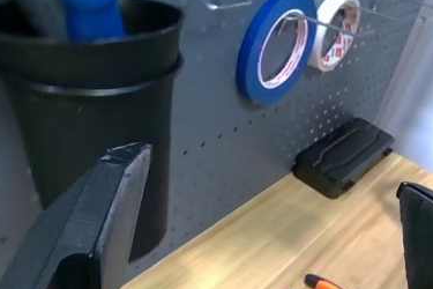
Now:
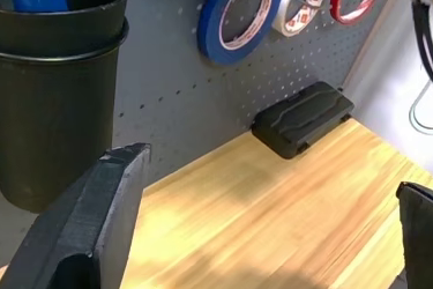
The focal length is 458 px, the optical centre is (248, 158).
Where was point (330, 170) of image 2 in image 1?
[380, 206]
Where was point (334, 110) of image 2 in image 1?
[375, 145]
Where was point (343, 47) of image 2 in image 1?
[376, 81]
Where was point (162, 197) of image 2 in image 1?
[209, 247]
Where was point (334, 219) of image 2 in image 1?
[392, 257]
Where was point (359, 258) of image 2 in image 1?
out of view
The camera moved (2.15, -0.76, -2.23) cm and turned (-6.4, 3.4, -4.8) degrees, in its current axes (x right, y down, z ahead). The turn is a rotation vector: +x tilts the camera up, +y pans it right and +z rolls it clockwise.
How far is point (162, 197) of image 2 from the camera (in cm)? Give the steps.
Same point in image 1: (209, 247)
Lens distortion: small
Without the rotation = (209, 247) rotated by (6.4, -3.4, 4.8) degrees = (177, 191)
Parallax in x = 177 - 162 = 15 px
Pixels from centre = 177 - 248 = -71 px
Depth = (focal length * move right - pixels from centre * move ahead) / parallax = (458 * 2.15 - (-71) * (-2.23)) / 15 = (984.7 - 158.33) / 15 = 826.37 / 15 = 55.1 cm
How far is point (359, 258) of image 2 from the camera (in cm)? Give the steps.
Same point in image 1: out of view, so can't triangulate
Depth ~ 53.7 cm
